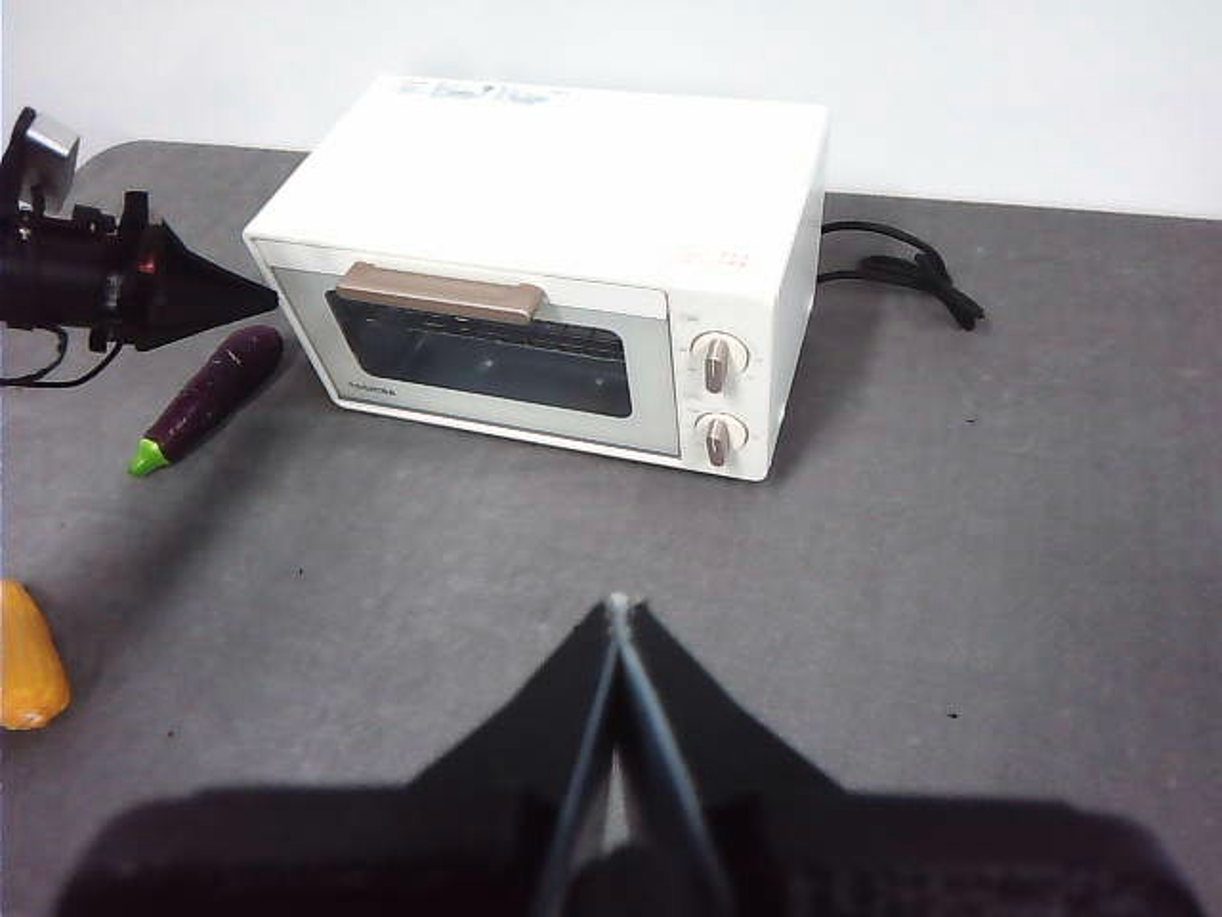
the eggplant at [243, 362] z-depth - 75.9 centimetres.
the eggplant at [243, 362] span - 17.4 centimetres.
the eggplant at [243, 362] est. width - 4.2 centimetres.
